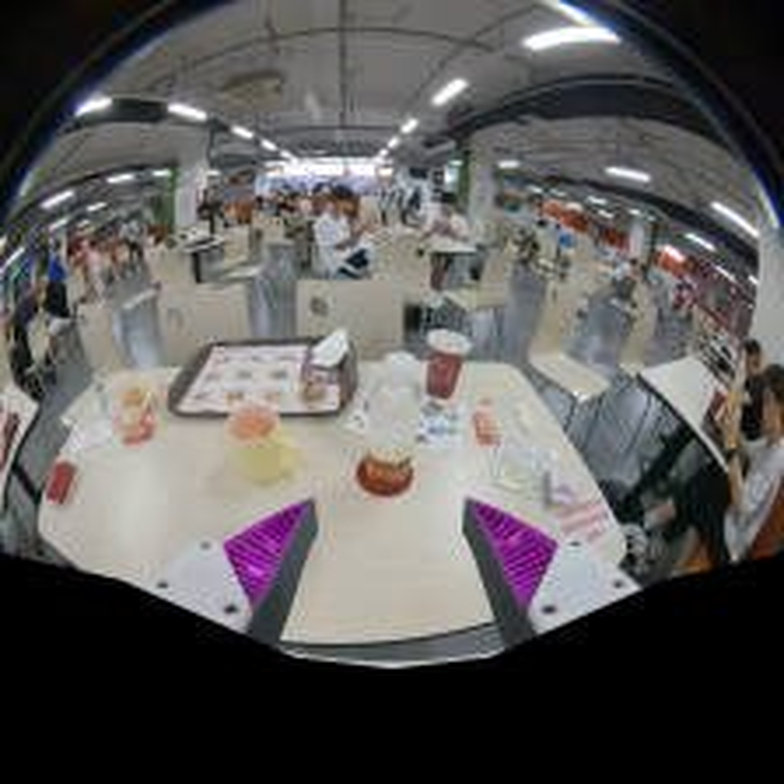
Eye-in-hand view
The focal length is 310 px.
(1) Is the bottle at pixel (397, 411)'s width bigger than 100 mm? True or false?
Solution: false
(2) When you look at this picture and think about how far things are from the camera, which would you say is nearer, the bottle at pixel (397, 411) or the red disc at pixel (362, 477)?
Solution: the bottle
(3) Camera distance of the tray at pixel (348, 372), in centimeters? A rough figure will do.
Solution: 65 cm
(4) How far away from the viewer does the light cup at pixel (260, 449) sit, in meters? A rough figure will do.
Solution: 0.40 m
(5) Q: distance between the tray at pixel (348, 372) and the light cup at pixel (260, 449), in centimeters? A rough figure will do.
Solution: 29 cm
